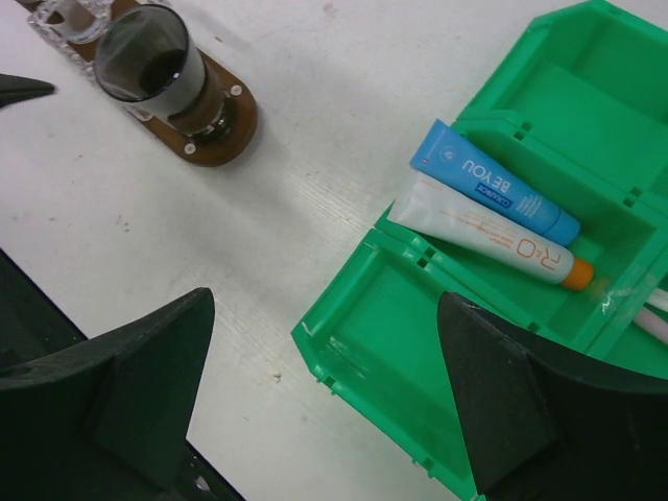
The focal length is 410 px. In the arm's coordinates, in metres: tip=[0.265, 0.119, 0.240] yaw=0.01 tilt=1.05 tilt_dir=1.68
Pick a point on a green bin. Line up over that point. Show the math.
Green bin: pixel (418, 344)
Going straight down, the gripper lands at: (373, 312)
Gap right in the picture ≈ 0.040 m
Gap up in the picture ≈ -0.028 m
Picture right, in the arm's axes = (cos(yaw), sin(yaw)) = (cos(0.01), sin(0.01)) = (1.000, 0.010)
Picture up, in the arm's axes = (-sin(yaw), cos(yaw)) = (-0.010, 1.000)
Move = gap right × picture right + gap up × picture up = 0.040 × (1.000, 0.010) + (-0.028) × (-0.010, 1.000) = (0.040, -0.028) m
New position = tip + move = (0.265, 0.119) + (0.040, -0.028) = (0.305, 0.091) m
Length of the move = √(0.040² + (-0.028)²) = 0.049 m
Lined up already (within 0.02 m)? 0.049 ≥ 0.02, so no
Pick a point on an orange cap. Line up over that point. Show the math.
Orange cap: pixel (578, 275)
Going straight down, the gripper lands at: (373, 312)
Gap right in the picture ≈ 0.167 m
Gap up in the picture ≈ 0.029 m
Picture right, in the arm's axes = (cos(yaw), sin(yaw)) = (cos(0.01), sin(0.01)) = (1.000, 0.010)
Picture up, in the arm's axes = (-sin(yaw), cos(yaw)) = (-0.010, 1.000)
Move = gap right × picture right + gap up × picture up = 0.167 × (1.000, 0.010) + 0.029 × (-0.010, 1.000) = (0.167, 0.031) m
New position = tip + move = (0.265, 0.119) + (0.167, 0.031) = (0.432, 0.150) m
Length of the move = √(0.167² + 0.031²) = 0.170 m
Lined up already (within 0.02 m)? 0.170 ≥ 0.02, so no
